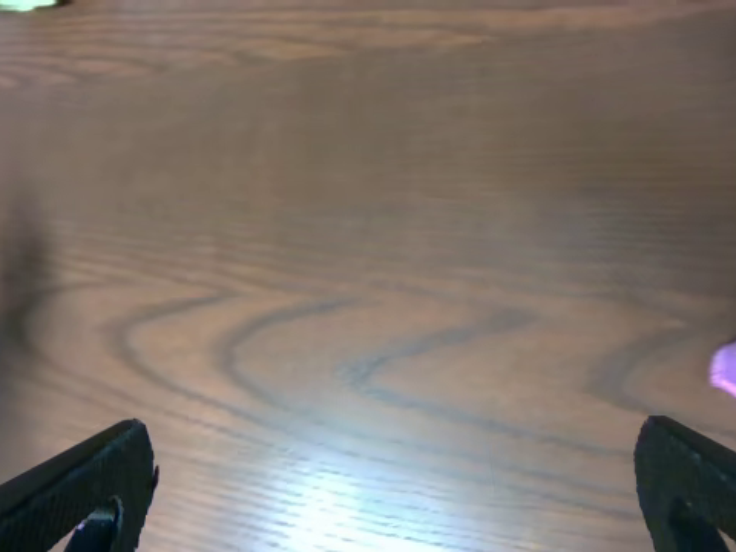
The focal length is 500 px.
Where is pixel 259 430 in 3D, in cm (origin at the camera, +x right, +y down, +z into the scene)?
(-6.8, 9.7, 31.6)

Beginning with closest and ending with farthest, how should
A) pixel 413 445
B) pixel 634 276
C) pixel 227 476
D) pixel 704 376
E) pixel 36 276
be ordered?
1. pixel 704 376
2. pixel 634 276
3. pixel 413 445
4. pixel 227 476
5. pixel 36 276

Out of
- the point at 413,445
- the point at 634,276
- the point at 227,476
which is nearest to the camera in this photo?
the point at 634,276

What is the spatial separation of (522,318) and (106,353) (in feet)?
0.968

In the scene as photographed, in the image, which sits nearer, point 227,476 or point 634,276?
point 634,276

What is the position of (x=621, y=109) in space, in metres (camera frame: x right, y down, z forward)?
(0.147, -0.096, 0.280)

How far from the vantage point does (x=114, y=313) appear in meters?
0.375

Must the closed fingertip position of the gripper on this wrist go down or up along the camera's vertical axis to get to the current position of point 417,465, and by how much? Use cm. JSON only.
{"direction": "down", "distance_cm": 7.2}

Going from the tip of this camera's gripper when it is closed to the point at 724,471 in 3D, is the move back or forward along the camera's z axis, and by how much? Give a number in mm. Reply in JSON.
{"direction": "back", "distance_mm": 25}

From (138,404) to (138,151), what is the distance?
197mm

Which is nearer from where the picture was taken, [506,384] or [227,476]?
[506,384]

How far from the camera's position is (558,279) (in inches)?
10.73

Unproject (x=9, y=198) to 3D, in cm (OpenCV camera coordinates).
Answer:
(-31.2, -6.8, 44.2)

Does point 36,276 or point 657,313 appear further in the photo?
point 36,276

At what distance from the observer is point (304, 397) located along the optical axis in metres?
0.310

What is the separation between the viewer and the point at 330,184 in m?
0.336

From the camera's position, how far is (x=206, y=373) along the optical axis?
33.8 centimetres

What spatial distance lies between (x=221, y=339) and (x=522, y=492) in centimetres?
20.9

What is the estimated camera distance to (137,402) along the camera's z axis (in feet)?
1.152

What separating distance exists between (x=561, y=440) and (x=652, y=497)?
0.592 ft

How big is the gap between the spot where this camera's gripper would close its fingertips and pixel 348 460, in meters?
0.211

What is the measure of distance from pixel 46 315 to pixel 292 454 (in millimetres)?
239

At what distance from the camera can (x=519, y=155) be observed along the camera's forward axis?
11.63 inches

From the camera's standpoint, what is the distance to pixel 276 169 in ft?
1.158

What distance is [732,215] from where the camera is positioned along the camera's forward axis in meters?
0.249

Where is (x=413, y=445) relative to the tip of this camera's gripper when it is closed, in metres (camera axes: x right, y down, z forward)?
(0.022, 0.061, 0.186)

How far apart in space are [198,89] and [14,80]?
0.716ft
